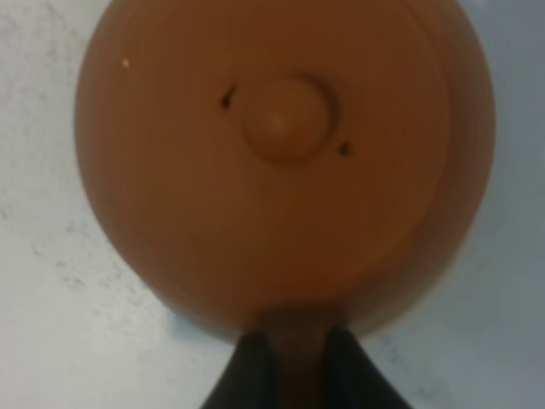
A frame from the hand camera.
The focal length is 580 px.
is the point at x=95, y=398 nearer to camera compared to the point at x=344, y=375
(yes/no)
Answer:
No.
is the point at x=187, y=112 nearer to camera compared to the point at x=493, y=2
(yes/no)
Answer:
Yes.
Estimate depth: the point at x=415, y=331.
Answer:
About 0.179 metres.
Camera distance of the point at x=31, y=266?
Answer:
About 0.180 metres.
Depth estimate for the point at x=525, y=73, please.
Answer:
About 0.175 metres.
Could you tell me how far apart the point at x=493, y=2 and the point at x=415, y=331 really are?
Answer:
About 0.101 metres.
